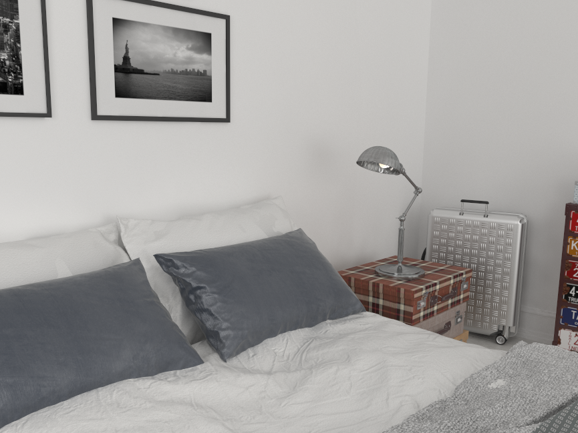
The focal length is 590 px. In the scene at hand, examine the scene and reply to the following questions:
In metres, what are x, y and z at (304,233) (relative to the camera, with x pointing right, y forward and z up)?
(0.07, 2.73, -0.08)

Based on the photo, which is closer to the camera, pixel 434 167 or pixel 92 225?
pixel 92 225

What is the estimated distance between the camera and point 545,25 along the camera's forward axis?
362 centimetres

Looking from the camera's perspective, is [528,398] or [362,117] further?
[362,117]

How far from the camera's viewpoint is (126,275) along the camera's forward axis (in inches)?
77.2

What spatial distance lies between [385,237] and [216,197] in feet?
5.10

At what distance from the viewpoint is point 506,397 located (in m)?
1.74

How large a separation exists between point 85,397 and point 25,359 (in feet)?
0.63

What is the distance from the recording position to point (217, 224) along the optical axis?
2.49m

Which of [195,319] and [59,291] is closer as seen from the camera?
[59,291]

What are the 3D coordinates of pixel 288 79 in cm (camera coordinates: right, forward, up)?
(0, 311, 71)

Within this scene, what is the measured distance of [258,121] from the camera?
117 inches

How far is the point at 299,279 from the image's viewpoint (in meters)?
2.37

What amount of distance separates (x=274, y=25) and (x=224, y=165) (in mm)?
762

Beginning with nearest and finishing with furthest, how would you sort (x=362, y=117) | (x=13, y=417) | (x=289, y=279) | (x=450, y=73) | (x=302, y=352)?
(x=13, y=417)
(x=302, y=352)
(x=289, y=279)
(x=362, y=117)
(x=450, y=73)

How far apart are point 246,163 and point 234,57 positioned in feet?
1.66

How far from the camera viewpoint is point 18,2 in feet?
6.71

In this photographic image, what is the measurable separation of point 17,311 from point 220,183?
4.41ft

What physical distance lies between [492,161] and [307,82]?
1.46 m

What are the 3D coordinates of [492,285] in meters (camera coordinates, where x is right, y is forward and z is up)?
(1.27, 3.72, -0.43)

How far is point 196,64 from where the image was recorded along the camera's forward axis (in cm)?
265

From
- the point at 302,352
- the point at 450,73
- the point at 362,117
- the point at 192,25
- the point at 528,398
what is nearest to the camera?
the point at 528,398

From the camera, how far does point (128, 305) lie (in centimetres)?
185
